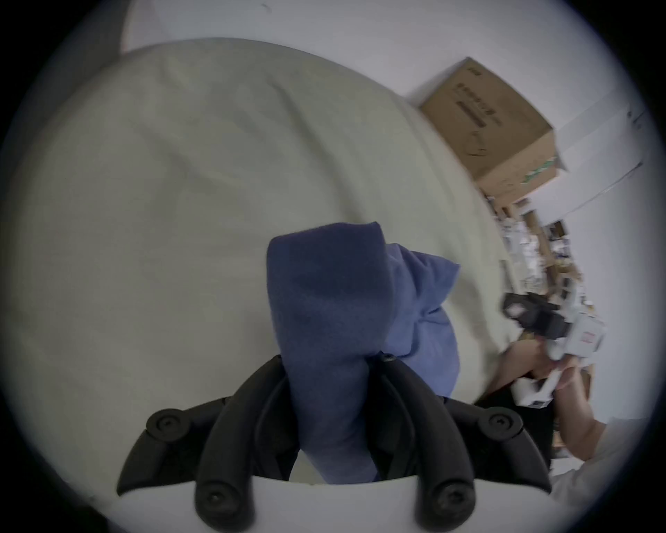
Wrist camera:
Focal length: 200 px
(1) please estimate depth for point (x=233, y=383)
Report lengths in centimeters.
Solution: 11.8 cm
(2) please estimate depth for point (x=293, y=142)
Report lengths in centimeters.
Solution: 22.8 cm
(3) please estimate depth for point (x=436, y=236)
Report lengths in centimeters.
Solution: 30.1 cm
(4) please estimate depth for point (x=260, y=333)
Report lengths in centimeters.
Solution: 14.0 cm
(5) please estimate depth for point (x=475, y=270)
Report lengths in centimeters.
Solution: 34.1 cm
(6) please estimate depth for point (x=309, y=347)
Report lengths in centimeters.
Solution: 7.9 cm
